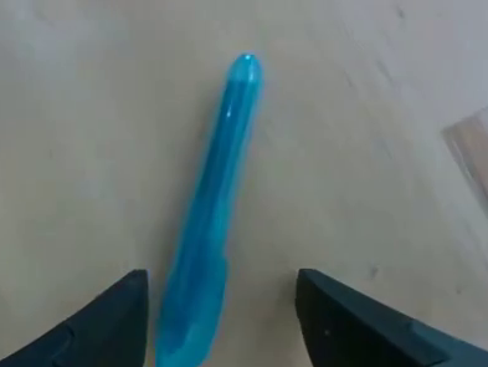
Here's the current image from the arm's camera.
How far up or down in the gripper frame must the TCP shift to be aligned with the blue marker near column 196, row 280, in cm? Digits only. Count up as positive. 0.5
